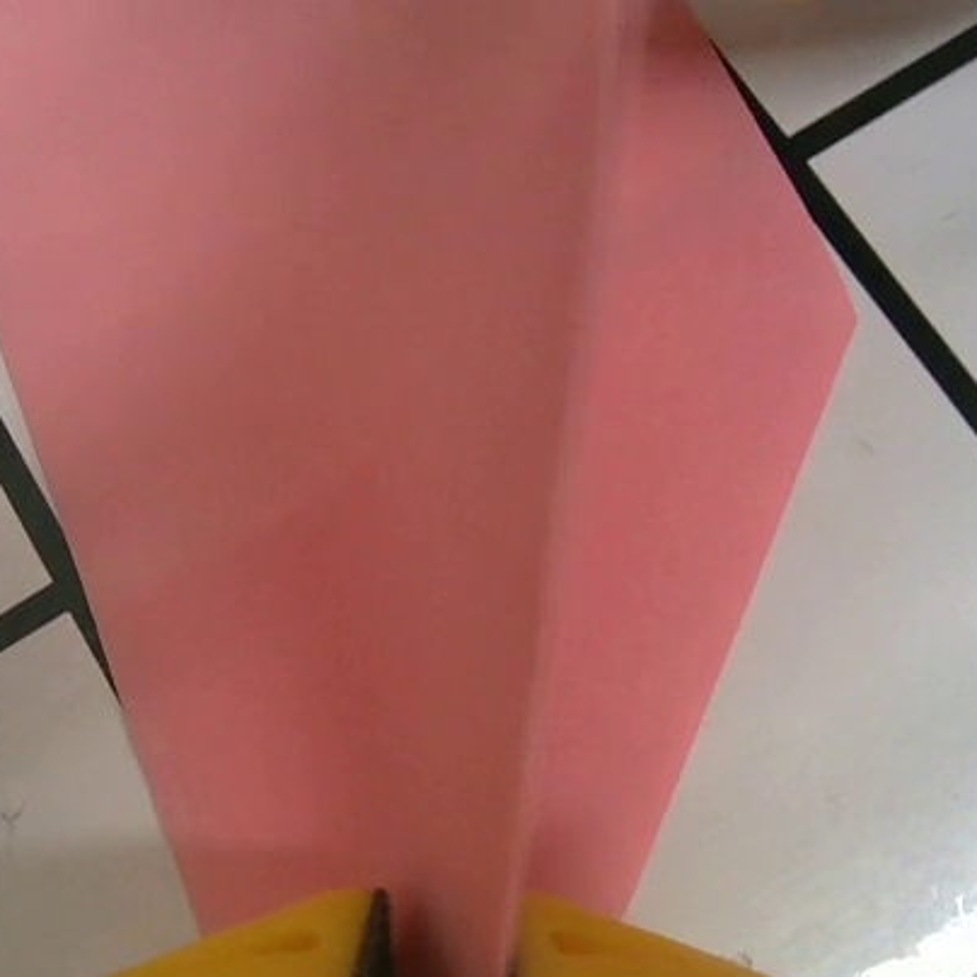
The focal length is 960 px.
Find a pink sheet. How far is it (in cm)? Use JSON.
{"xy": [424, 325], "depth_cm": 11.3}
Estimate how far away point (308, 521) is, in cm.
11.0
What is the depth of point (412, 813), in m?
0.104
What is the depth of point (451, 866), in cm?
10.3
